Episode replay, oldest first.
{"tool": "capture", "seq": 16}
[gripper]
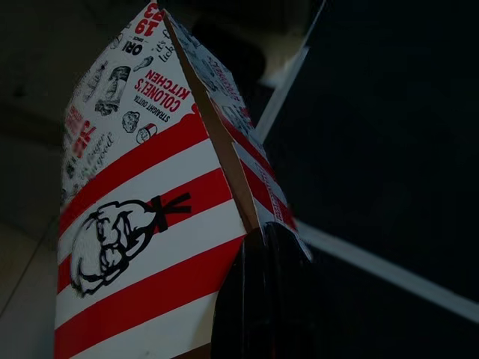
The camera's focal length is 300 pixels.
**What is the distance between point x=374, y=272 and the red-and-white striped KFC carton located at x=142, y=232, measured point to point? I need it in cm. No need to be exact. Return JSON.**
{"estimate_cm": 52}

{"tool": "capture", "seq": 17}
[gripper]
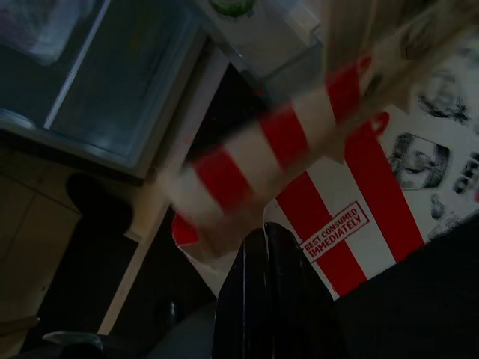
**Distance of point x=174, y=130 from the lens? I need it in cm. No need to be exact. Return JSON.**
{"estimate_cm": 63}

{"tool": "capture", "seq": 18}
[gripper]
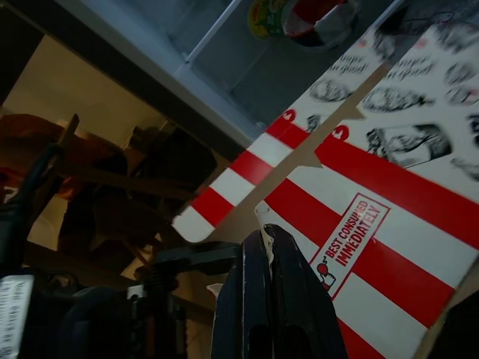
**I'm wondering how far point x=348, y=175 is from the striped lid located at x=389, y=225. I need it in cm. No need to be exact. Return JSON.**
{"estimate_cm": 3}

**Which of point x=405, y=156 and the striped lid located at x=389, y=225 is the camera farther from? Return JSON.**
{"estimate": "point x=405, y=156"}

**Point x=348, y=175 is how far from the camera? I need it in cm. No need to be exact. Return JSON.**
{"estimate_cm": 14}

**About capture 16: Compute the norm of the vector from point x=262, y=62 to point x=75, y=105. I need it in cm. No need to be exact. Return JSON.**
{"estimate_cm": 49}

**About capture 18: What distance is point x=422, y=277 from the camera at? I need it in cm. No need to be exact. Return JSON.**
{"estimate_cm": 11}

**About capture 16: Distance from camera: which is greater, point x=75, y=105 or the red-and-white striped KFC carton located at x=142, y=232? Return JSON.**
{"estimate": "point x=75, y=105"}

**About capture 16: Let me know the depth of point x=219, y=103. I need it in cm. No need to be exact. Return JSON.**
{"estimate_cm": 15}

